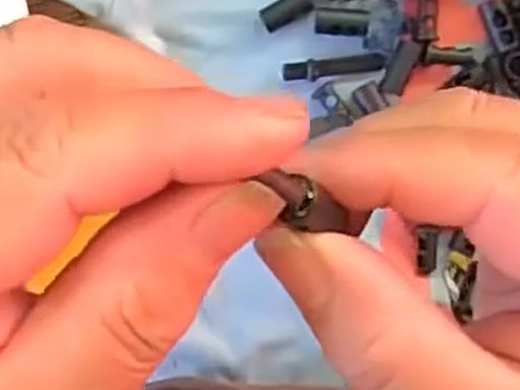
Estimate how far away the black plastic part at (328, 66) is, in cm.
28.1
